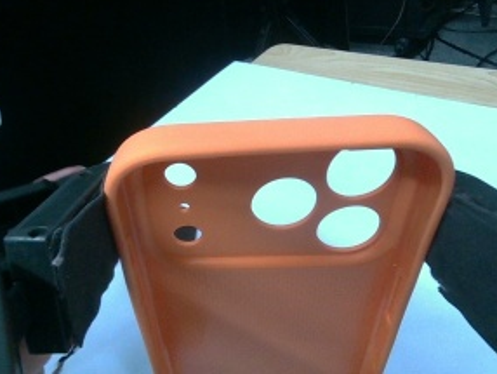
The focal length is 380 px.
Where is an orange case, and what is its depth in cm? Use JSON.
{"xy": [258, 300], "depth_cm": 10.0}
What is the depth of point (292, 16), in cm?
146.9
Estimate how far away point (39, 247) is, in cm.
6.3
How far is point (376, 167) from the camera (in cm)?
34.1
